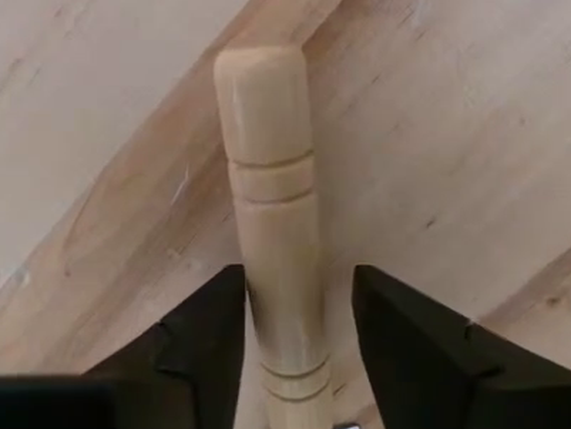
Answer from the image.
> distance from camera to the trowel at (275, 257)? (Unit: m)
0.091 m
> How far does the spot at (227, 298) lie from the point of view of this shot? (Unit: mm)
86 mm
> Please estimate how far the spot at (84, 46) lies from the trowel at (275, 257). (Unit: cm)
5.8 cm
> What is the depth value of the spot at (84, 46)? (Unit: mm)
92 mm
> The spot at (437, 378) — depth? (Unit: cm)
6.7 cm
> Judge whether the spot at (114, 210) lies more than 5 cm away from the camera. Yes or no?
yes
